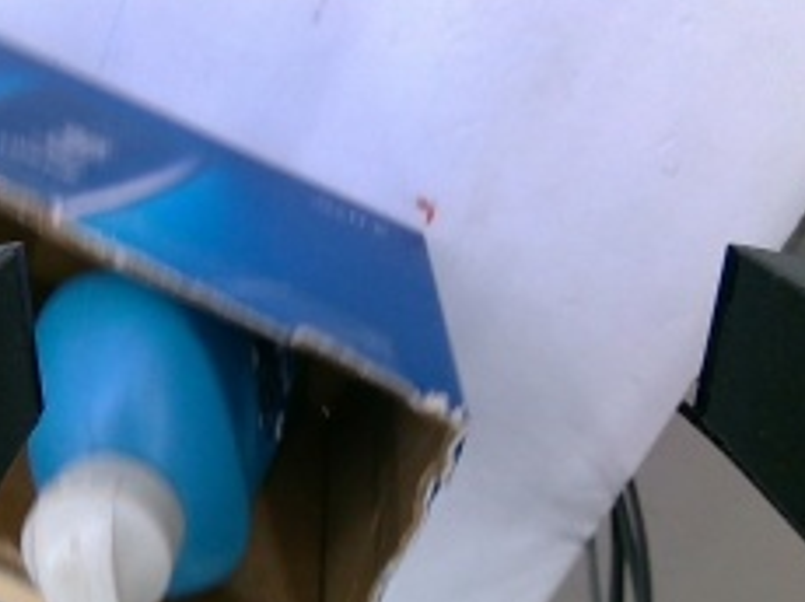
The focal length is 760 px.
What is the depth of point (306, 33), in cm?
31.3
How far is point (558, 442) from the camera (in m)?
0.359
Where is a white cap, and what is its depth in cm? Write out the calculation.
Position in the image: (103, 530)
Edge pixels: (38, 584), (182, 520)
Size in the image = √((182 − 38)² + (584 − 520)²) = 158 px
Actual size ≈ 3.2 cm
Distance = focal length × actual size / size in the image = 760 × 3.2 / 158 = 15.4 cm
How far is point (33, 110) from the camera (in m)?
0.239
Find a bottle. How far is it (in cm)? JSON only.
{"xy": [155, 439], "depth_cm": 18.2}
